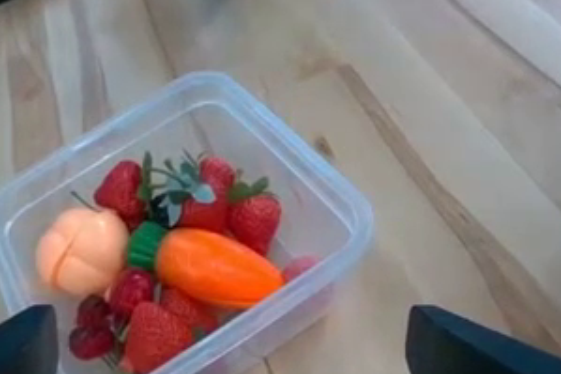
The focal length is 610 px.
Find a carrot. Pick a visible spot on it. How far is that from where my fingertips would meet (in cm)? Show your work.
Where the fingertips would meet: at (252, 333), depth ~ 10.9 cm
Carrot: at (201, 264), depth ~ 32.0 cm
Ahead = object depth - fingertip depth = 32.0 - 10.9 = 21.1 cm
Right of the fingertips ~ -0.6 cm
Down from the fingertips ~ 0.0 cm
Total distance = sqrt(ahead**2 + right**2 + down**2) = sqrt(21.1**2 + (-0.6)**2 + 0.0**2) = 21.1 cm
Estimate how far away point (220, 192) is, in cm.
34.6
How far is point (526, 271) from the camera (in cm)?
30.6
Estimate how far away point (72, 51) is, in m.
0.551
